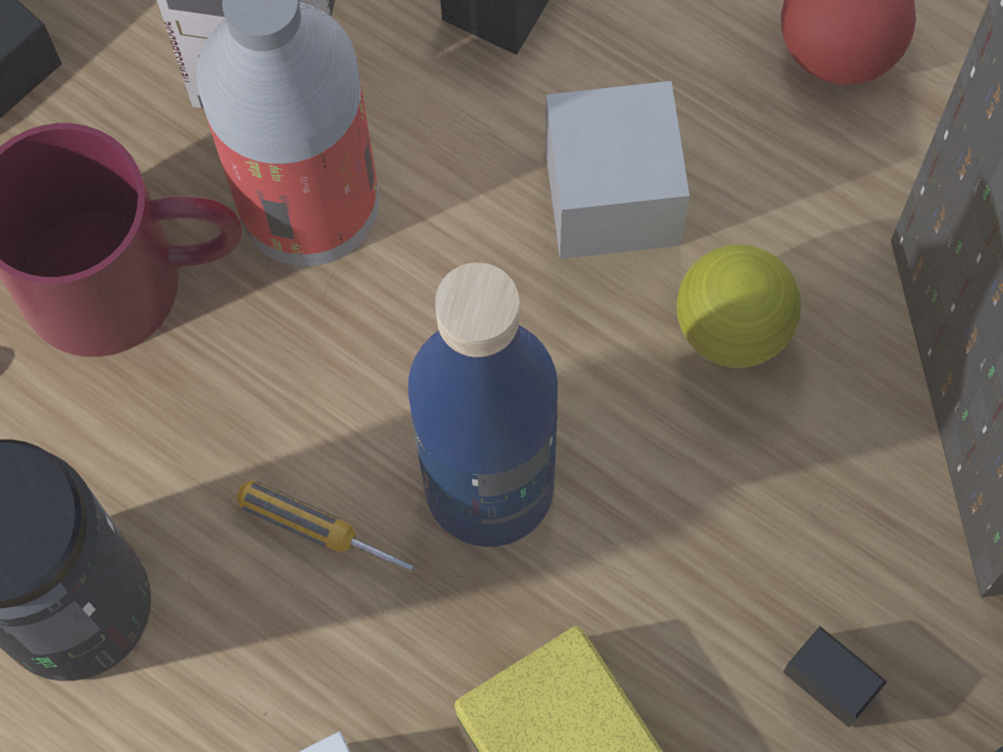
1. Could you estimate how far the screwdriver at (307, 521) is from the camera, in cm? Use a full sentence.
The screwdriver at (307, 521) is at a depth of 95.2 centimetres.
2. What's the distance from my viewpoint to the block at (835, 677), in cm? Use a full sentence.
Measured from the camera, the block at (835, 677) is 91.6 centimetres away.
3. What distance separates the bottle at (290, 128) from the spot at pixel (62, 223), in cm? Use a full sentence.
The 3D distance between the bottle at (290, 128) and the spot at pixel (62, 223) comes to 18.6 centimetres.
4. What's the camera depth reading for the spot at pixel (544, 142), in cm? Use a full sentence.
From the lens, the spot at pixel (544, 142) is about 102.9 centimetres away.
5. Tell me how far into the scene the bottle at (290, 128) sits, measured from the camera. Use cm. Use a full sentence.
The photo places the bottle at (290, 128) at a depth of 87.7 centimetres.
